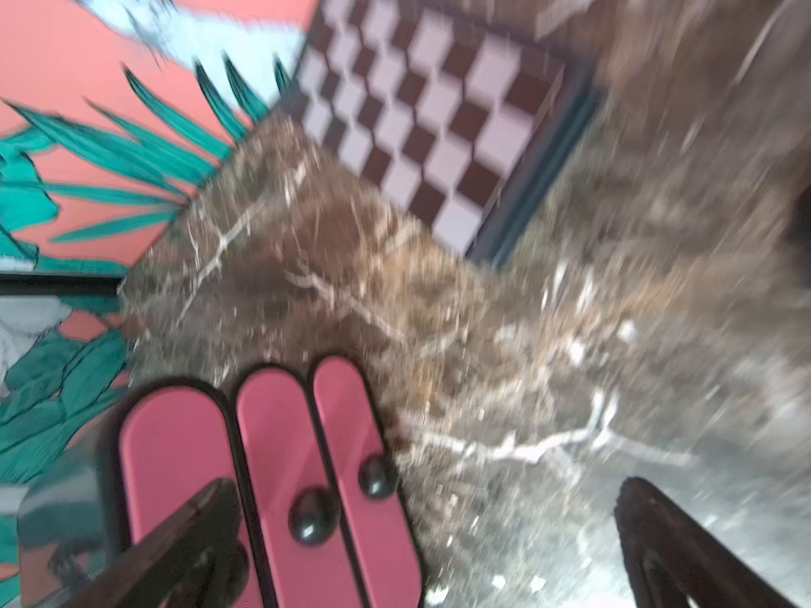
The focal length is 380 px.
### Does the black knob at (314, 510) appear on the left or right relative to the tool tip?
left

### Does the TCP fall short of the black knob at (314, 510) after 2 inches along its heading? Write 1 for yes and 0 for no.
1

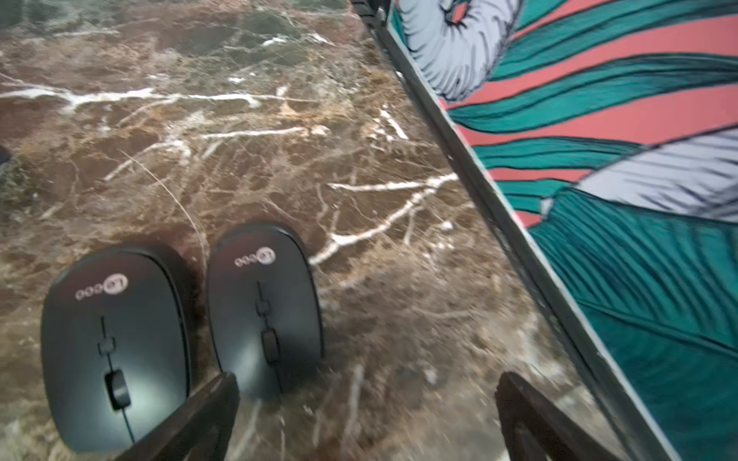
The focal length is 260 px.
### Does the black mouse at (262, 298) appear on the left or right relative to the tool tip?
left

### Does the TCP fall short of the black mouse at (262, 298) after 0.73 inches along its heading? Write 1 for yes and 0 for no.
1

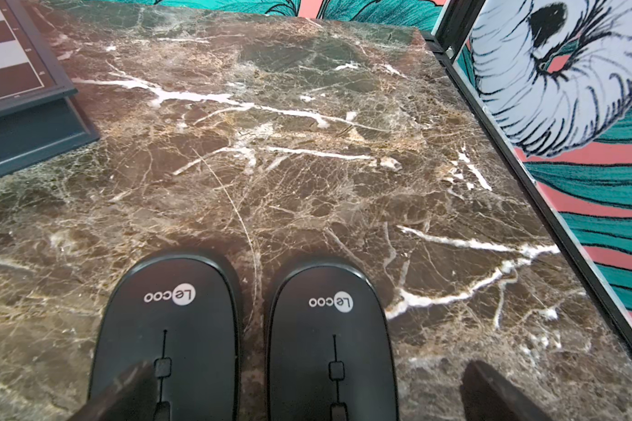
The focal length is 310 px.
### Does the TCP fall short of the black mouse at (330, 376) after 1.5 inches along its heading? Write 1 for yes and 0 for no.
0

